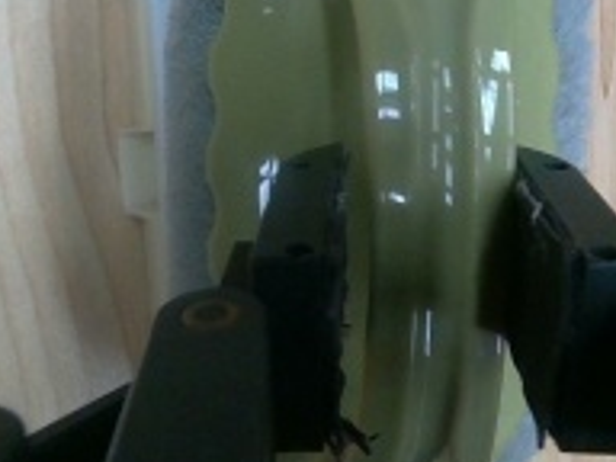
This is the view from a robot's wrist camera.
Any scrubbing brush in view? (yes/no)
Yes
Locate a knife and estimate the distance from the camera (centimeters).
I'd need a view that shows the knife, and this one doesn't.
